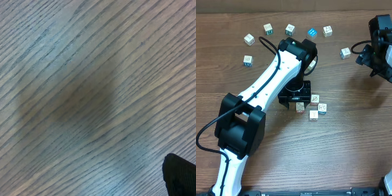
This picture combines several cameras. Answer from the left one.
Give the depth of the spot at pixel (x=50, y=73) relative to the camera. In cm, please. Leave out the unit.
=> 18.8
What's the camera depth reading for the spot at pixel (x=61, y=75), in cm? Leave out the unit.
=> 19.0
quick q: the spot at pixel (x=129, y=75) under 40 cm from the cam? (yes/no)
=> yes
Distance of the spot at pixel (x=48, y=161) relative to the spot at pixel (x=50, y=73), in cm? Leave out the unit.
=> 10.2
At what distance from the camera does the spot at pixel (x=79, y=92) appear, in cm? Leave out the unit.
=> 19.6
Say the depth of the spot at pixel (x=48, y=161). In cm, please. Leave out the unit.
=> 20.2
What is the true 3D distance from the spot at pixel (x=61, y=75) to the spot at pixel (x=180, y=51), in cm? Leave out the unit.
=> 13.6
